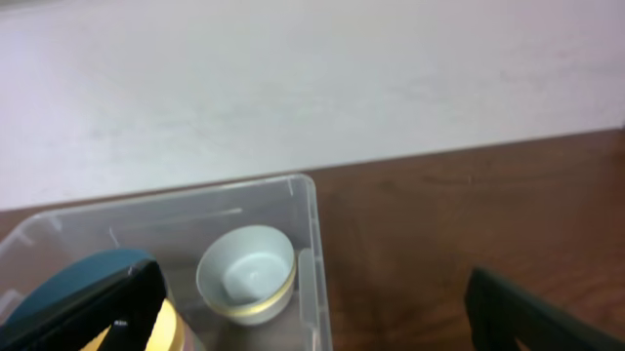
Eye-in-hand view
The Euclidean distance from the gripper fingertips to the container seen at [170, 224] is 38.2 cm.
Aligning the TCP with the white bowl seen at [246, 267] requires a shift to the left.
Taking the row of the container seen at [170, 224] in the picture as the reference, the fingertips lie below it.
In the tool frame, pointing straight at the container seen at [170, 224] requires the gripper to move down.
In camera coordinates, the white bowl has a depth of 43.1 cm.
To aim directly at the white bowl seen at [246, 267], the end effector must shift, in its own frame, down.
